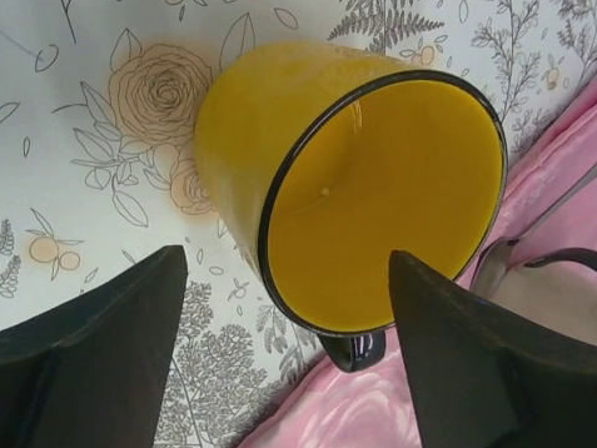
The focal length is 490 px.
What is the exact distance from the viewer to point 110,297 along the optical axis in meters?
0.100

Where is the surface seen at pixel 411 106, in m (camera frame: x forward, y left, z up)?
(0.179, -0.041, 0.043)

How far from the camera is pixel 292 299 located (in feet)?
0.501

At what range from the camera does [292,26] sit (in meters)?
0.195

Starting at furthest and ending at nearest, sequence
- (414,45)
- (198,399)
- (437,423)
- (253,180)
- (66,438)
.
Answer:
(198,399) → (414,45) → (253,180) → (437,423) → (66,438)

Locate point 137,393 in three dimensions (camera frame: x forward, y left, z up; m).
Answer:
(0.104, 0.034, -0.036)

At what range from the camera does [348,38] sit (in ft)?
0.685

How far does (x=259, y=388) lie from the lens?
0.922 ft

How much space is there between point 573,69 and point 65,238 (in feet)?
0.928

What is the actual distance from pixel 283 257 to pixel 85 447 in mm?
118

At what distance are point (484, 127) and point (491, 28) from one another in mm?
120

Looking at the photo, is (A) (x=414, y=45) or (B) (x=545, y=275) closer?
(A) (x=414, y=45)

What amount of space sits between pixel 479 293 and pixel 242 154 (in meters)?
0.217

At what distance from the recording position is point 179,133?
0.195 m

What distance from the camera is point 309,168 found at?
0.218 m

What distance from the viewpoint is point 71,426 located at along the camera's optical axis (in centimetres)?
7.4

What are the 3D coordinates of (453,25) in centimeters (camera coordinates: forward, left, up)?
(23.1, -7.4, 9.5)

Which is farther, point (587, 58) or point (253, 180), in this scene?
point (587, 58)

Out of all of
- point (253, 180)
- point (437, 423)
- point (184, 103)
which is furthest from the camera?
point (184, 103)

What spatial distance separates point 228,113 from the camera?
0.544ft

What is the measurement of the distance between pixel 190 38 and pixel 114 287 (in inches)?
4.40

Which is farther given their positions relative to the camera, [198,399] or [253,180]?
[198,399]

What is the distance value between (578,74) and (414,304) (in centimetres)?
23.9
